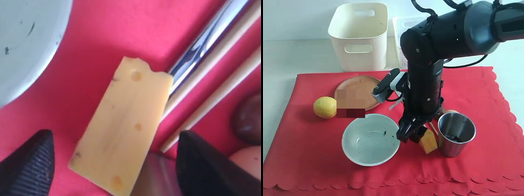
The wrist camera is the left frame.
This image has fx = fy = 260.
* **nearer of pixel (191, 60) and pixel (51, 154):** pixel (51, 154)
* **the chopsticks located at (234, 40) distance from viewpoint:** 15 cm
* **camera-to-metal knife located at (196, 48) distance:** 15 cm
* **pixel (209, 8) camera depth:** 15 cm
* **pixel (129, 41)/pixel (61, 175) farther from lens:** pixel (61, 175)
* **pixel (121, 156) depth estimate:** 14 cm
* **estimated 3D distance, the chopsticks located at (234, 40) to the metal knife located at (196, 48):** 2 cm
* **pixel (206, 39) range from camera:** 15 cm
